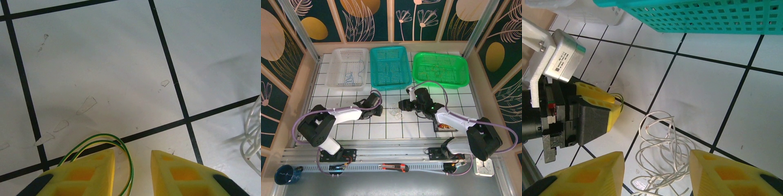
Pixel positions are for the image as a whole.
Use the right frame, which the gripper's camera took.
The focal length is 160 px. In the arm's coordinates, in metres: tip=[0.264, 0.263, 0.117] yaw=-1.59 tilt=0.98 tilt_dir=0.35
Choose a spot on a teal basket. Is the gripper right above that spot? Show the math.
Teal basket: pixel (705, 16)
Going straight down, the gripper lands at: (701, 164)
Gap right in the picture ≈ 0.040 m
Gap up in the picture ≈ 0.146 m
Picture right, in the arm's axes = (cos(yaw), sin(yaw)) = (cos(-1.59), sin(-1.59)) = (-0.019, -1.000)
Picture up, in the arm's axes = (-sin(yaw), cos(yaw)) = (1.000, -0.019)
Move = gap right × picture right + gap up × picture up = 0.040 × (-0.019, -1.000) + 0.146 × (1.000, -0.019) = (0.145, -0.043) m
New position = tip + move = (0.264, 0.263) + (0.145, -0.043) = (0.409, 0.220) m
Distance to move = √(0.145² + (-0.043)²) = 0.151 m
Lined up (within 0.02 m)? 0.151 ≥ 0.02, so no
